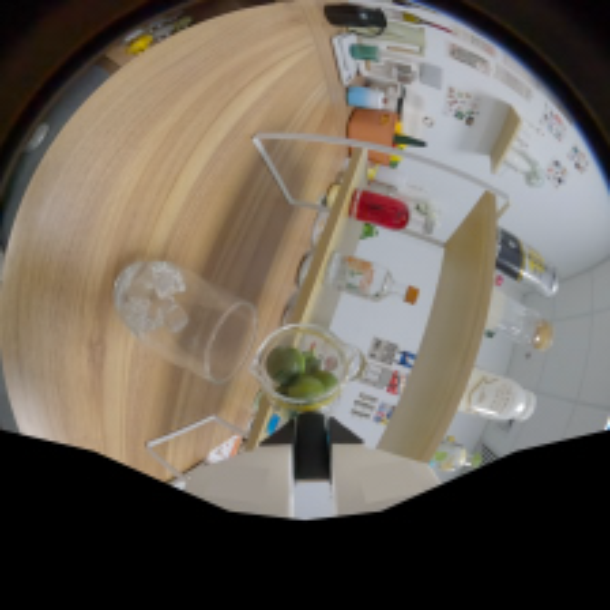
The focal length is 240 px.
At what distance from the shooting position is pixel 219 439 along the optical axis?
19.58 inches

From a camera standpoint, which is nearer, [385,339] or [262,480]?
[262,480]

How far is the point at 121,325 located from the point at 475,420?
100.25 inches

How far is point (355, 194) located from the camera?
0.24 meters

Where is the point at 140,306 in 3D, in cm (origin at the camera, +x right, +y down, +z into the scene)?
(-12.4, 0.0, 14.7)

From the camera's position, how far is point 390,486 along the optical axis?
6.2 cm

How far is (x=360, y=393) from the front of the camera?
1906 mm

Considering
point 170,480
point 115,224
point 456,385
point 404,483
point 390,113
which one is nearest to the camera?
point 404,483

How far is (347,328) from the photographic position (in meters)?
2.00

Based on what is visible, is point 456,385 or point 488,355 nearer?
point 456,385

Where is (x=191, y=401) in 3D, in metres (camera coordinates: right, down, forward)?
(-0.193, 0.162, 0.350)

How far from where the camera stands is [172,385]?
29.3 cm

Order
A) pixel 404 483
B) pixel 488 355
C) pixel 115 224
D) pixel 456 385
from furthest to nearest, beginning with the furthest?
1. pixel 488 355
2. pixel 456 385
3. pixel 115 224
4. pixel 404 483

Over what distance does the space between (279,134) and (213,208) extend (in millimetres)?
131

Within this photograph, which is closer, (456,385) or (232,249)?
(456,385)

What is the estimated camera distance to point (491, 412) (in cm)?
17.6

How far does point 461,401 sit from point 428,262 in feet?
6.66

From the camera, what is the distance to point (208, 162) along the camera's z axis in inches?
8.67

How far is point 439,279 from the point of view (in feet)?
1.18

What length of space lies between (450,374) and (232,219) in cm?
33.5

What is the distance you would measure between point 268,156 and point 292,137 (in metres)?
0.08

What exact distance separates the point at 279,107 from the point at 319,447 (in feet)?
1.42

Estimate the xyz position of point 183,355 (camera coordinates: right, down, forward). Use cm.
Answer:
(-8.1, 3.3, 14.2)
